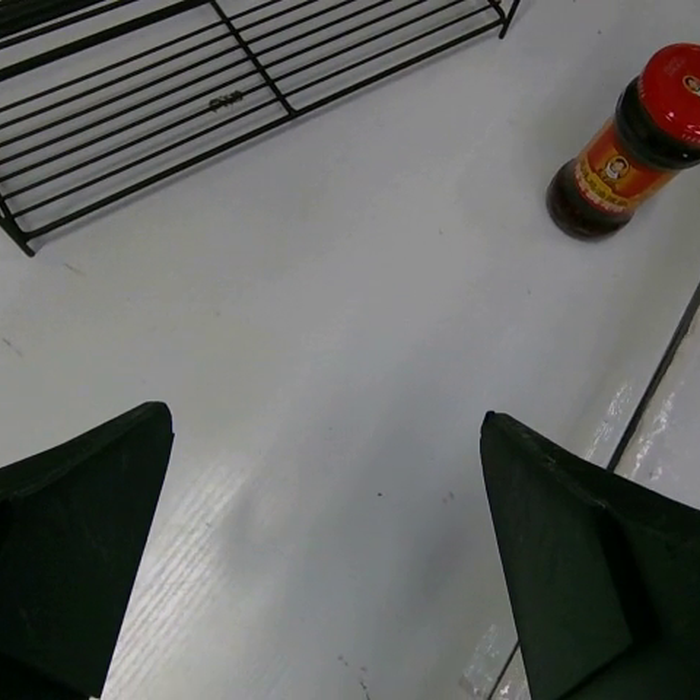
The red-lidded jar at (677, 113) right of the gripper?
Yep.

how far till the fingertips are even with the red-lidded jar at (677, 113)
23.0cm.

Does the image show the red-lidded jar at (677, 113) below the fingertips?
Nope.

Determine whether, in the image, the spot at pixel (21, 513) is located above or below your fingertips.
Below.

